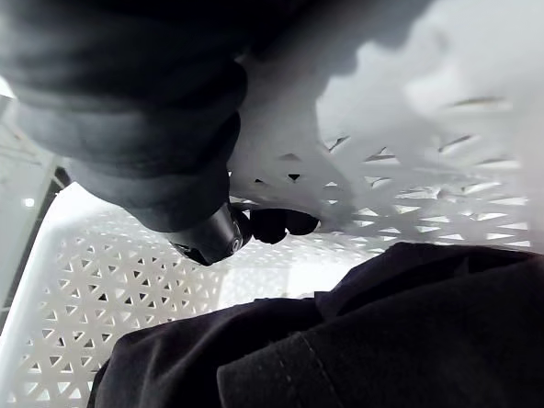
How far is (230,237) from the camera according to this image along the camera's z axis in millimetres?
81

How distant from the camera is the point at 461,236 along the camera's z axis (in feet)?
0.337

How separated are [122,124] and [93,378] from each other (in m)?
0.211

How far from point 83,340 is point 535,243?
9.76 inches

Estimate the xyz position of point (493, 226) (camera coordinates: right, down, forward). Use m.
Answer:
(0.073, 0.007, 0.091)

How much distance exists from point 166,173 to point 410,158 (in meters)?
0.056

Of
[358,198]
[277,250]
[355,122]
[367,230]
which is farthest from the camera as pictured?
[277,250]

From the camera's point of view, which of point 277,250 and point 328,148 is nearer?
point 328,148

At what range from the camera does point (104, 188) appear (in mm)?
57

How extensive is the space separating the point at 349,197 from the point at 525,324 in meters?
0.052

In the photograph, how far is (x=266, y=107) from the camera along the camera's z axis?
6.2 centimetres

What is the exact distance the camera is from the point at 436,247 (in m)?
0.087

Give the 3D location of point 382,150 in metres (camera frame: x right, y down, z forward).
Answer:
(0.027, -0.013, 0.067)

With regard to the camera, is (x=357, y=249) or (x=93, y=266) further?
(x=93, y=266)

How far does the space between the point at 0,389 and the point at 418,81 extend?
9.21 inches

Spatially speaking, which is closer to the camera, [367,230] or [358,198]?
[358,198]

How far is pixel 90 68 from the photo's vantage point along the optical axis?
0.038 meters

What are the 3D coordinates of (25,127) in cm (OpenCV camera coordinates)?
(-4.4, -1.4, 4.9)

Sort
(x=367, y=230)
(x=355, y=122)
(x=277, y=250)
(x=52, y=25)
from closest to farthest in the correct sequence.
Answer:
(x=52, y=25)
(x=355, y=122)
(x=367, y=230)
(x=277, y=250)

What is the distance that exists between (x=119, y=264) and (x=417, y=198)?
201 mm

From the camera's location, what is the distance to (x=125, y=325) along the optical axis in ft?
0.662

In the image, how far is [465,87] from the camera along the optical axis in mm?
48

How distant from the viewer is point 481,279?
6.3 centimetres
